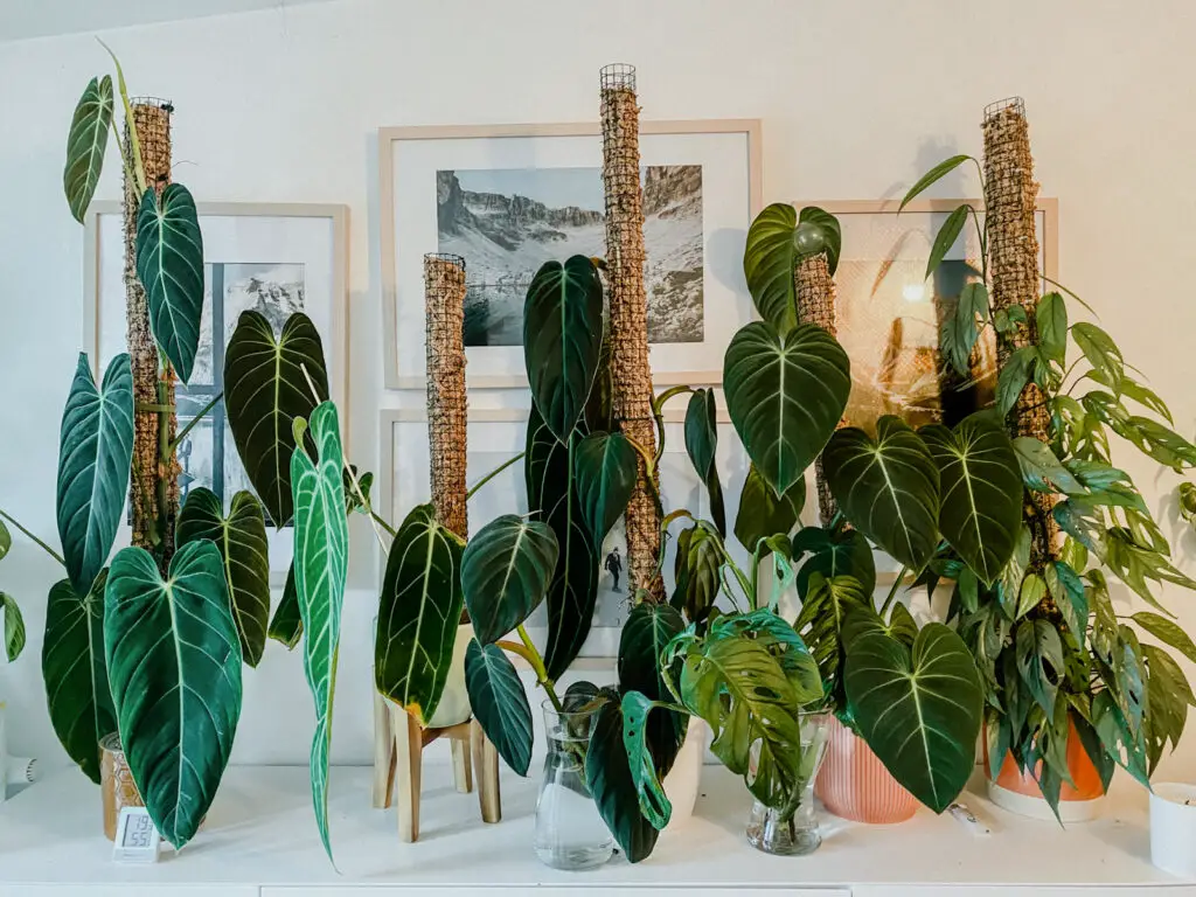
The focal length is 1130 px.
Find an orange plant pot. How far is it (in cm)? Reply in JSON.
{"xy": [860, 783], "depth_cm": 144.8}
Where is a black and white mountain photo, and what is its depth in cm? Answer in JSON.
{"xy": [561, 233], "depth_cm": 168.2}
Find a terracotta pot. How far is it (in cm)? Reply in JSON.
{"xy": [1031, 794], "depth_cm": 148.3}
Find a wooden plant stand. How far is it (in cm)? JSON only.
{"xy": [410, 764], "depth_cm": 140.3}
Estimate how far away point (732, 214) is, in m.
1.67
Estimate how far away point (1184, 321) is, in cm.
166.2
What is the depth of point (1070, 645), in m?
1.45
